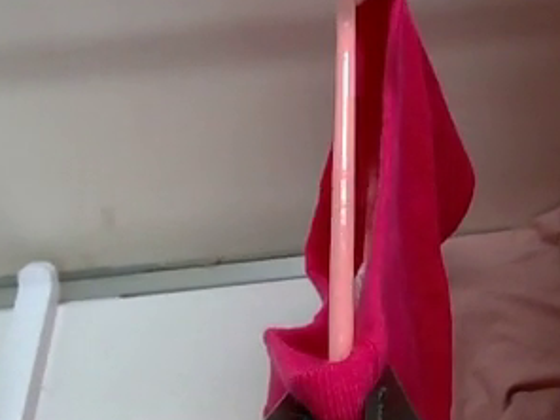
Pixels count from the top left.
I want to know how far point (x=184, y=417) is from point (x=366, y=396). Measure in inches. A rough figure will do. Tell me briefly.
Somewhere around 19 inches.
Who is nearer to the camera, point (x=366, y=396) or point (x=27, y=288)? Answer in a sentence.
Point (x=366, y=396) is the nearer one.
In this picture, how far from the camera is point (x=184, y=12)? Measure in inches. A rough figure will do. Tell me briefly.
About 20 inches.
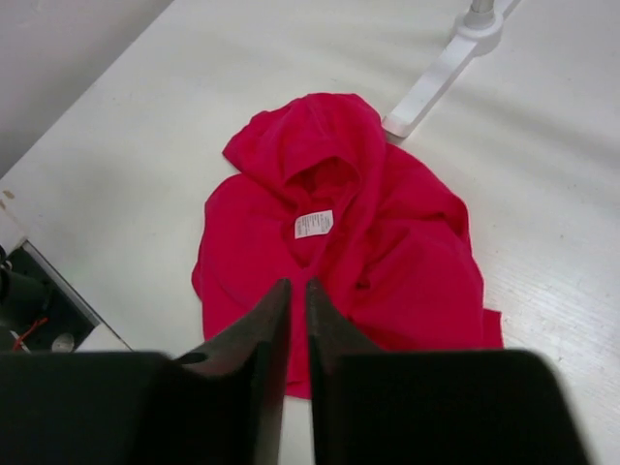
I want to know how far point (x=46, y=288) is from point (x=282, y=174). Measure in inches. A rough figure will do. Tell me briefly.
Somewhere around 13 inches.
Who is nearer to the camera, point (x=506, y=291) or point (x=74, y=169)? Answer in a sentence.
Point (x=506, y=291) is the nearer one.
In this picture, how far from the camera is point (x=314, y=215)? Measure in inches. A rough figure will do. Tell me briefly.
About 16 inches.
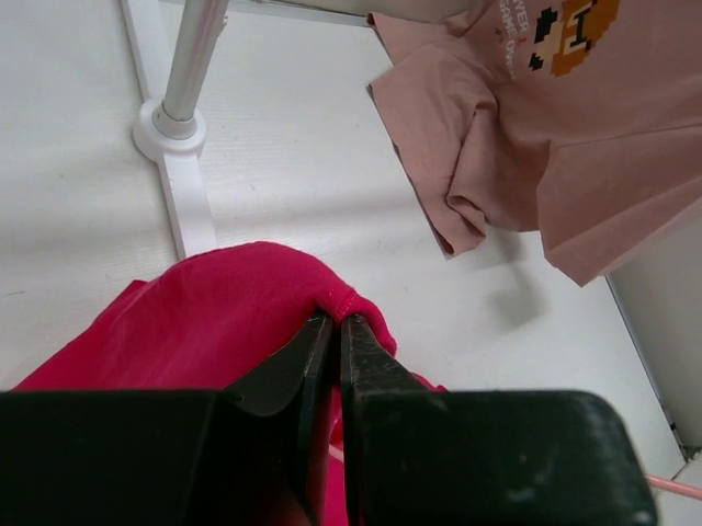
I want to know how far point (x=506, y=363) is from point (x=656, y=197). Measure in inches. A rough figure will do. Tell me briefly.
Somewhere around 9 inches.
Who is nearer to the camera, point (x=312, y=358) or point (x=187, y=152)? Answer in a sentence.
Point (x=312, y=358) is the nearer one.
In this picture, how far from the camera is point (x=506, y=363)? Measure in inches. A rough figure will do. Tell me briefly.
About 20 inches.
